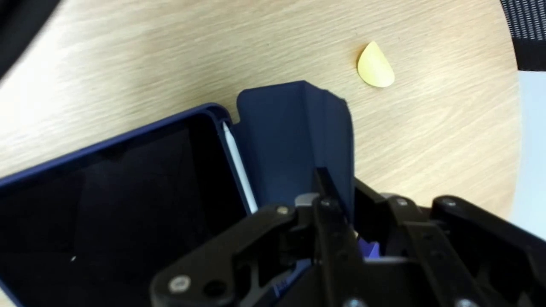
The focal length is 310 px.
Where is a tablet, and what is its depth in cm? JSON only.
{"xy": [106, 221], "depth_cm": 25.2}
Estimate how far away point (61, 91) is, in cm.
21.8
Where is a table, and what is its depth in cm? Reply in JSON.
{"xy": [170, 55], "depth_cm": 24.2}
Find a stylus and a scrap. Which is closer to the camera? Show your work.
Stylus: at (239, 166), depth ≈ 28.7 cm
Scrap: at (375, 67), depth ≈ 33.0 cm
Compare the depths: 28.7 < 33.0
Answer: stylus
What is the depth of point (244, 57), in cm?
26.9
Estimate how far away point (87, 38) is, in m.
0.21
